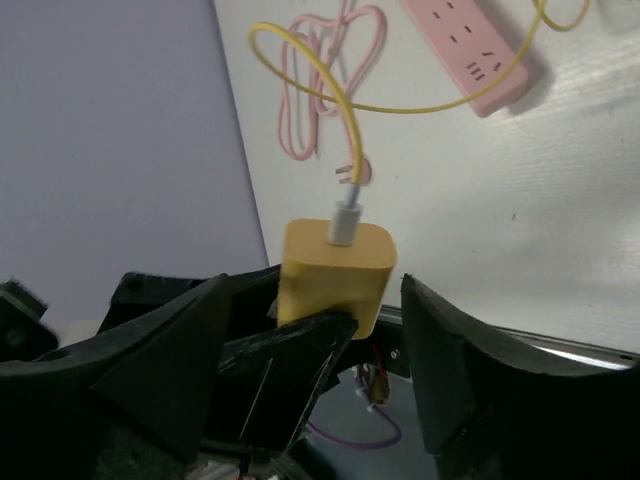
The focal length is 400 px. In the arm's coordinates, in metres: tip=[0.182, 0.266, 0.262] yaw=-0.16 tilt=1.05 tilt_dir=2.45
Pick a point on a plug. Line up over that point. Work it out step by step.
Plug: at (335, 265)
Going straight down, the gripper lands at: (314, 286)
Error right in the image ≈ 0.007 m
Error up in the image ≈ 0.011 m
Image right, in the arm's axes = (cos(yaw), sin(yaw)) = (cos(-0.16), sin(-0.16)) = (0.987, -0.159)
Image up, in the arm's axes = (-sin(yaw), cos(yaw)) = (0.159, 0.987)
Move = error right · image right + error up · image up = 0.007 · (0.987, -0.159) + 0.011 · (0.159, 0.987) = (0.009, 0.010) m
Target = tip + move = (0.182, 0.266) + (0.009, 0.010) = (0.191, 0.276) m
Distance to move = √(0.009² + 0.010²) = 0.013 m
Lined up to begin with (within 0.02 m)? 0.013 < 0.02, so yes
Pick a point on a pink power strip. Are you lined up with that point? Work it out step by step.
Pink power strip: at (470, 50)
Going straight down, the gripper lands at: (314, 286)
Error right in the image ≈ -0.118 m (measured parallel to the ground, though from here the point appears right of the landing spot)
Error up in the image ≈ 0.087 m
Image right, in the arm's axes = (cos(yaw), sin(yaw)) = (cos(-0.16), sin(-0.16)) = (0.987, -0.159)
Image up, in the arm's axes = (-sin(yaw), cos(yaw)) = (0.159, 0.987)
Move = error right · image right + error up · image up = -0.118 · (0.987, -0.159) + 0.087 · (0.159, 0.987) = (-0.103, 0.105) m
Target = tip + move = (0.182, 0.266) + (-0.103, 0.105) = (0.079, 0.371) m
Distance to move = √((-0.103)² + 0.105²) = 0.147 m
Lined up (within 0.02 m)? 0.147 ≥ 0.02, so no
